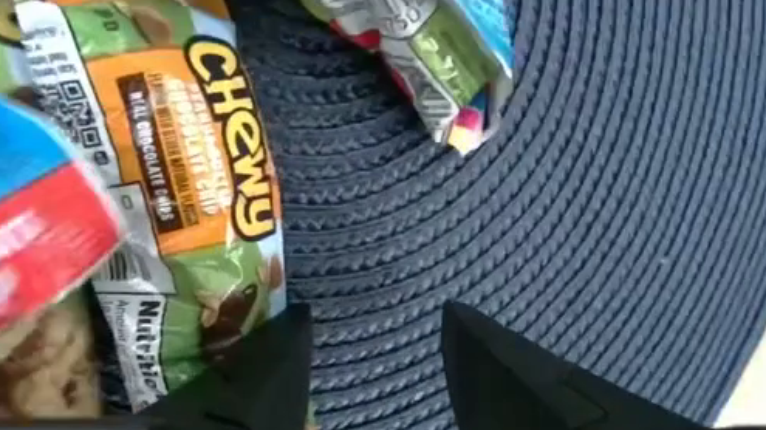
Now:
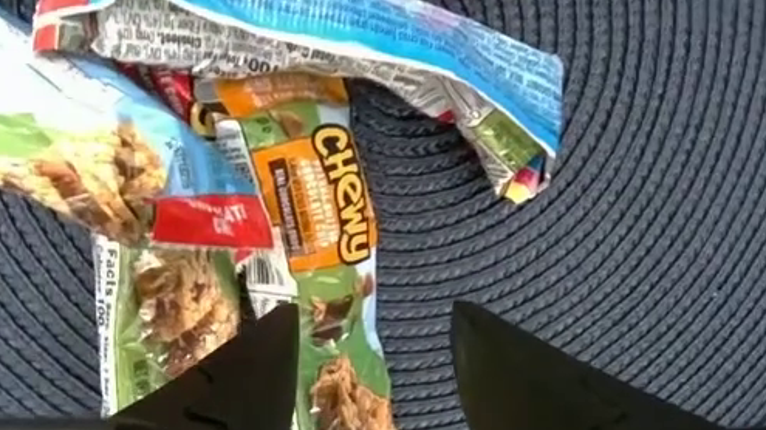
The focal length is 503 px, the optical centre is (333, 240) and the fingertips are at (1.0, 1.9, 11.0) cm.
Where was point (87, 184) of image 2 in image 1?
out of view
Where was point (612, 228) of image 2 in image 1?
[558, 190]
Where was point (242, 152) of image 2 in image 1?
[70, 60]
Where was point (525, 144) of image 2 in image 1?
[473, 68]
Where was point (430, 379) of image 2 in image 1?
[367, 397]
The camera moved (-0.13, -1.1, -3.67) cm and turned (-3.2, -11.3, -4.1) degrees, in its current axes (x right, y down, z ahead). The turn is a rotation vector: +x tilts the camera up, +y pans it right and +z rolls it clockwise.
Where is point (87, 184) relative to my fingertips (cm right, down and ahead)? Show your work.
Same point in image 1: out of view, so can't triangulate
Estimated depth ≈ 9.2 cm
Right of the camera = (x − centre x) × depth / focal length = (87 − 333) × 9.2 / 503 = -4.5 cm
Down from the camera = (y − centre y) × depth / focal length = (184 − 240) × 9.2 / 503 = -1.0 cm
From the fingertips = (right, down, depth) − fingertips = (-4.5, -1.0, 9.2) − (1.0, 1.9, 11.0) = (-5.5, -2.9, -1.8) cm
Between the fingers? no
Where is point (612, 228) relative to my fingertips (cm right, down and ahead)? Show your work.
Same point in image 1: (558, 190)
Lens distortion: small
Corrected for the turn = (558, 190) rotated by (3.2, 11.3, 4.1) degrees = (697, 176)
Parallax in x = 697 − 612 = 85 px
Pixels from centre = 697 − 333 = 364 px
Depth = (focal length × move right − pixels from centre × move ahead) / parallax = (503 × (-0.13) − 364 × (-3.67)) / 85 = (-65.39 − (-1335.88)) / 85 = 1270.49 / 85 = 14.9 cm
Right of the camera = (x − centre x) × depth / focal length = (612 − 333) × 14.9 / 503 = 8.3 cm
Down from the camera = (y − centre y) × depth / focal length = (228 − 240) × 14.9 / 503 = -0.4 cm
From the fingertips = (right, down, depth) − fingertips = (8.3, -0.4, 14.9) − (1.0, 1.9, 11.0) = (7.3, -2.3, 3.9) cm
Between the fingers? no
